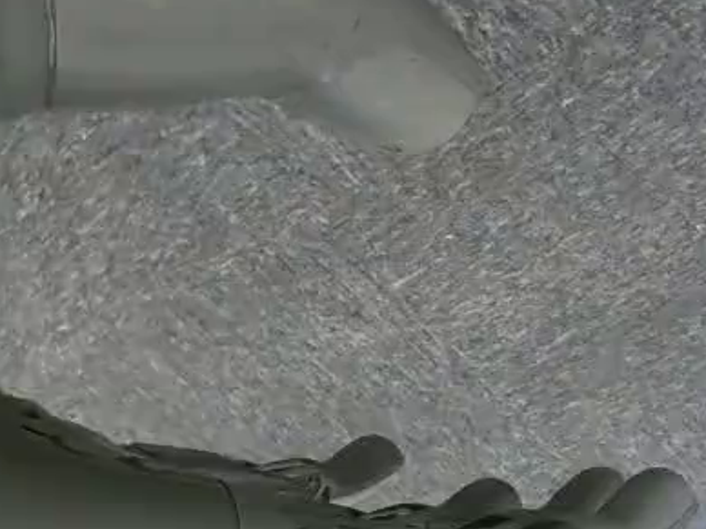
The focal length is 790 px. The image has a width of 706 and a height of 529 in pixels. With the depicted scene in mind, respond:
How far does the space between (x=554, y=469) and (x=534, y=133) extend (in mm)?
482

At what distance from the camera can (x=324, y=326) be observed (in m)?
0.912

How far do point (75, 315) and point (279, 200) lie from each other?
0.310 m

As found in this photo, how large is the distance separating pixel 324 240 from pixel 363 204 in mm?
63

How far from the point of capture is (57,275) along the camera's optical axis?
936 millimetres

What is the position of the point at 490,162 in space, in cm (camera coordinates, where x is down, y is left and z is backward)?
(-9.7, -13.3, -75.5)

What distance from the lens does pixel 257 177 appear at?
2.667 feet

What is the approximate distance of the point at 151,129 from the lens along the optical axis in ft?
2.635

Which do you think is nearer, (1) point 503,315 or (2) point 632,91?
(2) point 632,91

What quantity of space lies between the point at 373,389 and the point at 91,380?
354 millimetres

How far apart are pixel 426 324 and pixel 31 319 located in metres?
0.464

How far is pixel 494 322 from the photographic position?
0.868m

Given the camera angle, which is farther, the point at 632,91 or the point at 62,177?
the point at 62,177

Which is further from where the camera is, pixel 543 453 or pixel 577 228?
pixel 543 453

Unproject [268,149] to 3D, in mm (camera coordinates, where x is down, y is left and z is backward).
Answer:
(-109, 77, -792)

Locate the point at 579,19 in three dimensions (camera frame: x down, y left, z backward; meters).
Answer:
(-0.207, -0.191, -0.659)

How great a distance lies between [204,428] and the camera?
105.2cm

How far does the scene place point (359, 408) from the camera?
3.227 feet

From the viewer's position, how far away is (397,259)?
0.840m

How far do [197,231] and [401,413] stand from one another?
1.083ft

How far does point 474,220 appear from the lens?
2.614 feet
